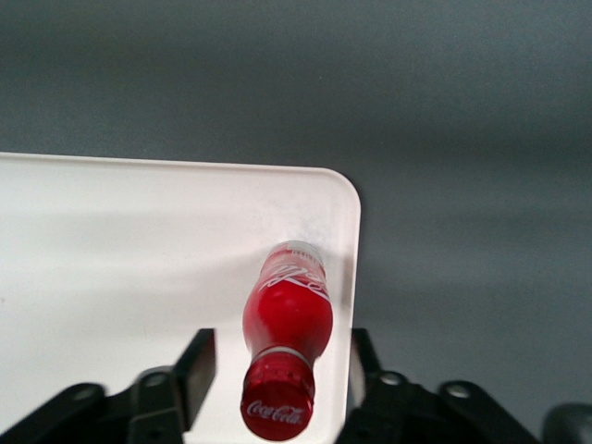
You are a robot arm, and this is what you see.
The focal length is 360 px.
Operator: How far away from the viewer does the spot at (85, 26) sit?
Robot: 28 cm
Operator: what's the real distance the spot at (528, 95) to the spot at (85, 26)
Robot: 36 cm
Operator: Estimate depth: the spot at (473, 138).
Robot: 30 cm
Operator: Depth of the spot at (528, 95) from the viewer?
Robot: 29 cm
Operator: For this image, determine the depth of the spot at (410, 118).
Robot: 29 cm
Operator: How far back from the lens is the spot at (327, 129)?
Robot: 29 cm
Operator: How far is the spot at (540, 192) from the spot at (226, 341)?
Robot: 30 cm
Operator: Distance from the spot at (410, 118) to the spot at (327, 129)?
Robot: 7 cm
